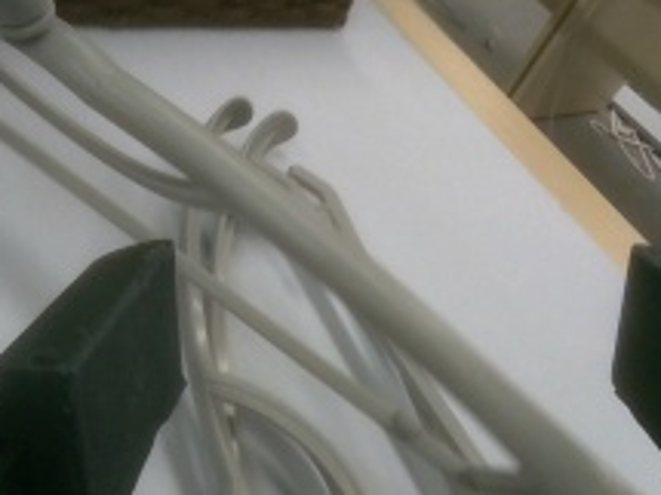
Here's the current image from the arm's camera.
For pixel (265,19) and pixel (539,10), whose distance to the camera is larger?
pixel (539,10)

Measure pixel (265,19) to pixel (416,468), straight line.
32.6cm

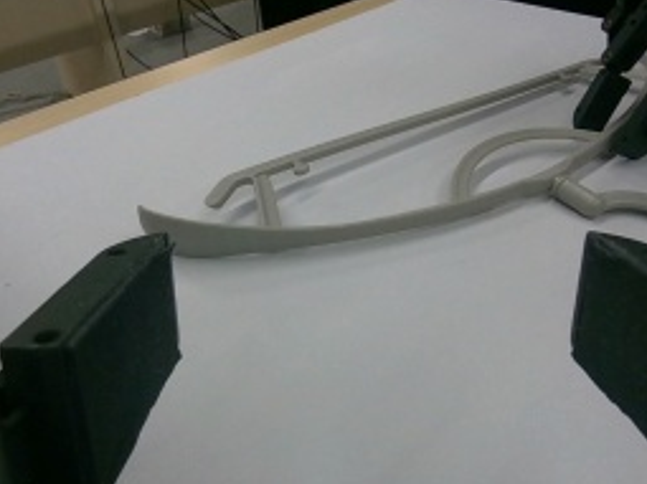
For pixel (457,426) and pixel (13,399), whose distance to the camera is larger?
pixel (457,426)

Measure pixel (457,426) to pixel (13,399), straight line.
17.0cm

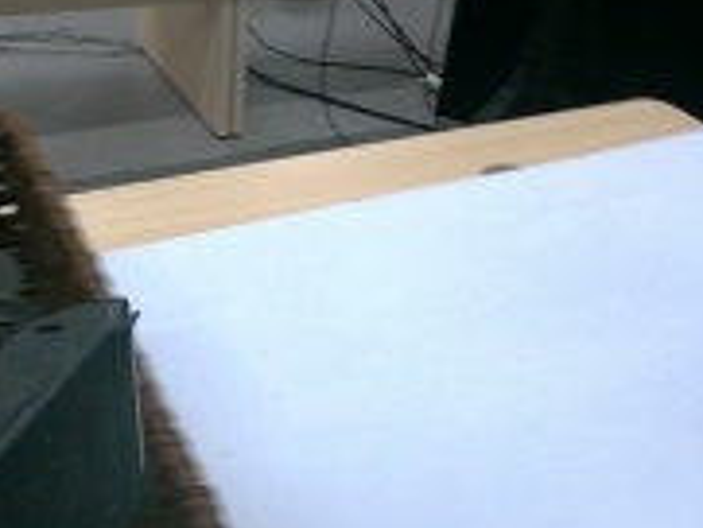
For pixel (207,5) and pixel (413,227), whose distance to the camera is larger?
pixel (207,5)

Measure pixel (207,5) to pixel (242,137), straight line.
29.7cm

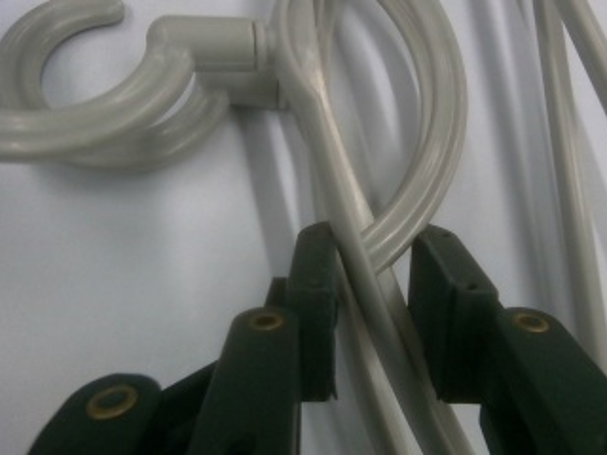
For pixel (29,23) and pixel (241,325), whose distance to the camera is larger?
pixel (29,23)

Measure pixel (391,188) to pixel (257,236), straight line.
4.5cm

